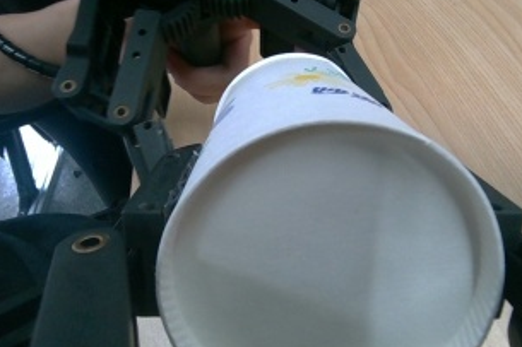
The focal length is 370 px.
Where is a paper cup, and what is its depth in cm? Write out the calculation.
Location: (332, 245)
Edges: (178, 204), (488, 204)
Span in the image = 488 - 178 = 310 px
Actual span: about 5.5 cm
Distance from the camera = focal length * actual span / span in the image = 370 * 5.5 / 310 = 6.6 cm
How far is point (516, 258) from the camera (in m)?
0.074
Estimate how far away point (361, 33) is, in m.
0.344
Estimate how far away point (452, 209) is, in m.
0.068
